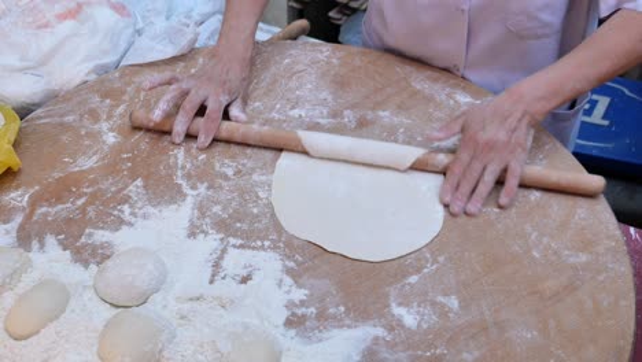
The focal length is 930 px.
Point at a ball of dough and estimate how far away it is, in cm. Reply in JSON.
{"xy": [131, 277], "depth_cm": 107.1}
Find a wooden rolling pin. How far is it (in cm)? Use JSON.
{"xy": [419, 165], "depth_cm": 120.6}
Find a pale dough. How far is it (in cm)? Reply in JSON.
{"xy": [357, 206], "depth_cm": 117.0}
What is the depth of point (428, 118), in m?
1.296
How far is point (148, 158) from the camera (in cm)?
124.3
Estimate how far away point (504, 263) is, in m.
1.101
